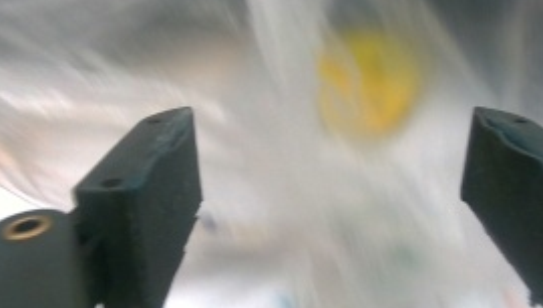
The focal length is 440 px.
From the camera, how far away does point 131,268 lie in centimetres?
8.0

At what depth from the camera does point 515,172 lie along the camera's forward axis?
0.297ft

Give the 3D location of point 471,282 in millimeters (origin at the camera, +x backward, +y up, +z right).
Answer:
(-305, -95, 147)

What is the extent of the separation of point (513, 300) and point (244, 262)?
195mm

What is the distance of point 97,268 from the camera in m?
0.077

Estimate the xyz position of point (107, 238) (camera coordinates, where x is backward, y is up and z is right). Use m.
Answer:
(-0.078, -0.015, -0.028)

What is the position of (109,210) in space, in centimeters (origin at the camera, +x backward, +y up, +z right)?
(-7.7, -1.0, -2.7)

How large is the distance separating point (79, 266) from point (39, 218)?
14 mm

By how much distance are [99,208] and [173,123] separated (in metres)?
0.035

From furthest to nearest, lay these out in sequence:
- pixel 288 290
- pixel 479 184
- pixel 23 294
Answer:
pixel 288 290 → pixel 479 184 → pixel 23 294

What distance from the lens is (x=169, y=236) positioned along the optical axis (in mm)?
92

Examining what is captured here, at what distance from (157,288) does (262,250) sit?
248 mm

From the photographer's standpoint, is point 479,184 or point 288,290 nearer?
point 479,184

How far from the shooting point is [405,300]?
0.293 meters

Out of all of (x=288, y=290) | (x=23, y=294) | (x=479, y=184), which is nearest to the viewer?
(x=23, y=294)

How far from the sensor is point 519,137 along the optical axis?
9.4cm

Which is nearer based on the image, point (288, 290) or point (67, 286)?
point (67, 286)

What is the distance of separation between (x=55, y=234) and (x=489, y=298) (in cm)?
30.5

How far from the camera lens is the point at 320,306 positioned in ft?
0.952

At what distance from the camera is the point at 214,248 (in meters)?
0.329

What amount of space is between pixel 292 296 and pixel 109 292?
23.1 cm

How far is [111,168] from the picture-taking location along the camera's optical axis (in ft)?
0.279
